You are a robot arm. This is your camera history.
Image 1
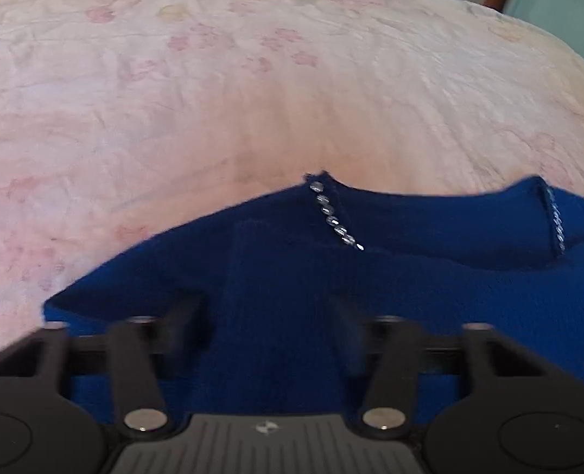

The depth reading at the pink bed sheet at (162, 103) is 24.1 centimetres.
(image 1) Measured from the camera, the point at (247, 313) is 14.3 centimetres away.
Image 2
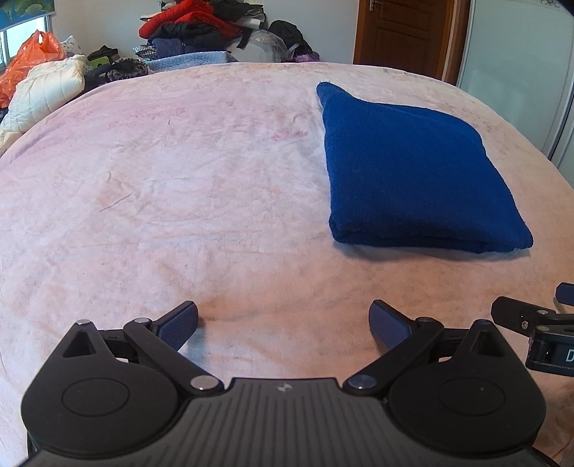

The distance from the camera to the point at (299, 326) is 15.3 centimetres.
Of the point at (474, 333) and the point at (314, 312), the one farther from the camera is the point at (314, 312).
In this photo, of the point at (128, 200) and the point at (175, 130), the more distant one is the point at (175, 130).
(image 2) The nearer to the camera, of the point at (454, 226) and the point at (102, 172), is the point at (454, 226).
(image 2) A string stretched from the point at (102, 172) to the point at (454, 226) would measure 36.3 centimetres.
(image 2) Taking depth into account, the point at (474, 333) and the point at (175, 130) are 38.5 centimetres apart.
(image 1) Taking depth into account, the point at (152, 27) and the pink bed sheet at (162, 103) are 11.2 centimetres apart.
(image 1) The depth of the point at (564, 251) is 23.5 centimetres.
